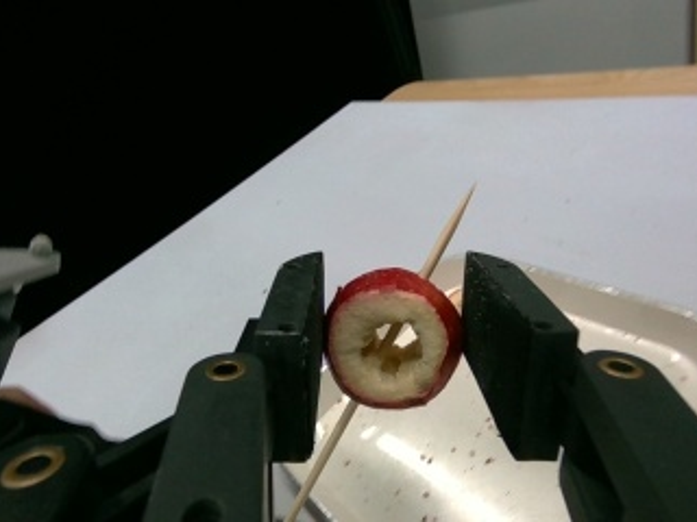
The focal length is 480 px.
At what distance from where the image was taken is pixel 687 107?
323 millimetres

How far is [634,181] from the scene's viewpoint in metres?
0.285

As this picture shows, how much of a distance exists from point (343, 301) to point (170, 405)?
0.821 ft

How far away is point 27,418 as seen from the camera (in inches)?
5.54

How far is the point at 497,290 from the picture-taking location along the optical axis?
8.2 cm

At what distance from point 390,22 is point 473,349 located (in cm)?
150.2

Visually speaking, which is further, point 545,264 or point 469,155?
point 469,155

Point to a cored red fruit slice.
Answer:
[395, 338]

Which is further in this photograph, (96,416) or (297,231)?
(297,231)

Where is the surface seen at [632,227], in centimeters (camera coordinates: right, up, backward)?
(15.7, 1.9, -25.8)

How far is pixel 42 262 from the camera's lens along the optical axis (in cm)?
13.6

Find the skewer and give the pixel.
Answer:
[445, 233]

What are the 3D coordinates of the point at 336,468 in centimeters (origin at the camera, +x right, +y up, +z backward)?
(-0.5, -9.3, -21.2)

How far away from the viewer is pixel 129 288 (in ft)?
1.478

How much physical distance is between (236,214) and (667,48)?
1.267 metres

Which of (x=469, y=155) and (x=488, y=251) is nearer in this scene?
(x=488, y=251)

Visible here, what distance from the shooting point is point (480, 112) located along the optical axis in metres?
0.445

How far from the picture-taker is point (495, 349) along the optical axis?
0.082 m

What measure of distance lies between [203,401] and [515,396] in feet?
0.154
